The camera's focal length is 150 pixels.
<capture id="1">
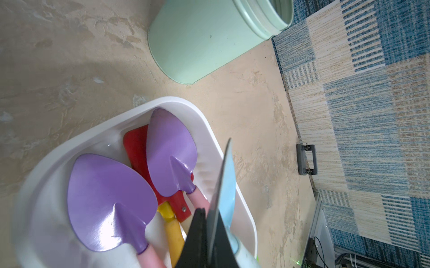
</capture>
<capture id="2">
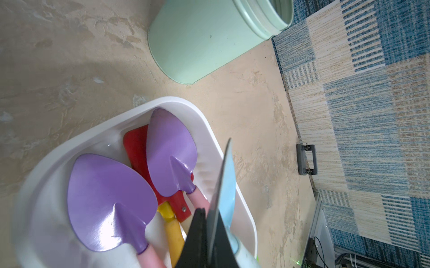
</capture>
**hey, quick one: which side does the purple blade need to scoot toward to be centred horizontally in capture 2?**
Right.

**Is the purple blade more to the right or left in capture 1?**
Left.

